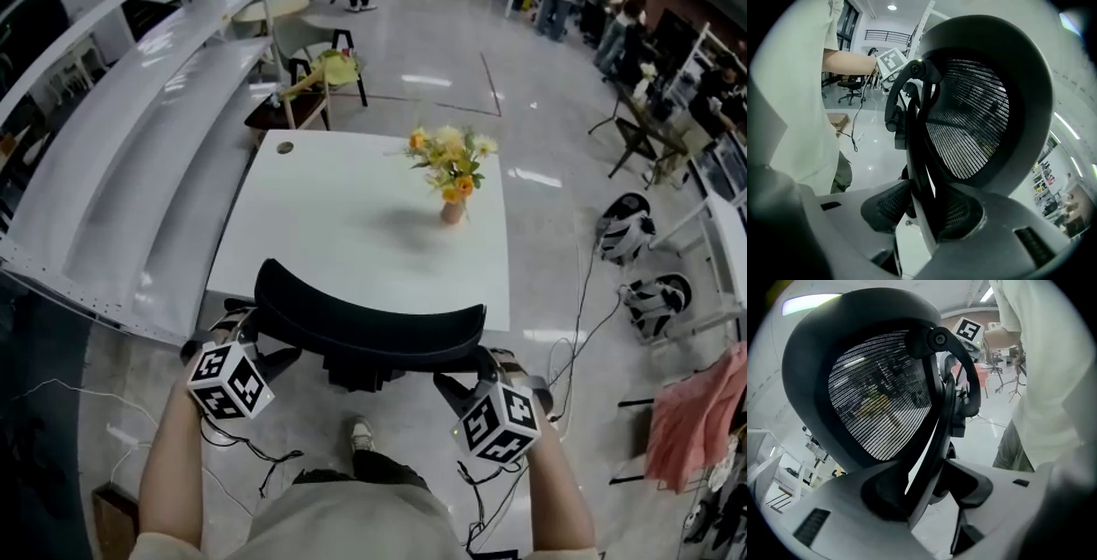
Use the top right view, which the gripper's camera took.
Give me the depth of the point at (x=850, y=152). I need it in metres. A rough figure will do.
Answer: Looks like 1.01 m.
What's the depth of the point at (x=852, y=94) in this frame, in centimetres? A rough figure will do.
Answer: 147 cm from the camera.
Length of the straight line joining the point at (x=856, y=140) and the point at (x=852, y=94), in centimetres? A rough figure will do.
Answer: They're about 125 cm apart.
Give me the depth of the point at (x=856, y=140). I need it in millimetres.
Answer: 1154 mm or so.
